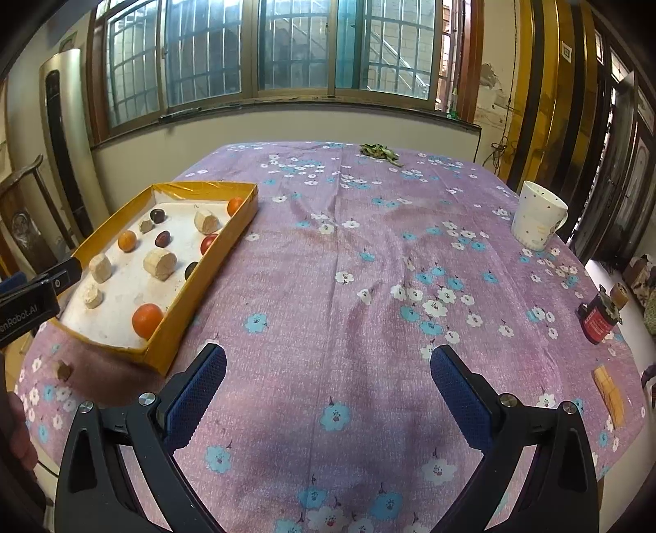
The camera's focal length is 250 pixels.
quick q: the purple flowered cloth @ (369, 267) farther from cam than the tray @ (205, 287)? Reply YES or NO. YES
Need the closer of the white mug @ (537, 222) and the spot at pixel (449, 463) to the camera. the spot at pixel (449, 463)
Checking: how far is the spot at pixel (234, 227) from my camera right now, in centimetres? approx. 30 centimetres
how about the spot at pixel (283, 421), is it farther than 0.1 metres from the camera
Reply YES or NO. YES
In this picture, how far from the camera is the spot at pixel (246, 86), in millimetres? approx. 1142 millimetres
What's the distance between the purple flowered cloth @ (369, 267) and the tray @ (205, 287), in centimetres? approx. 18 centimetres
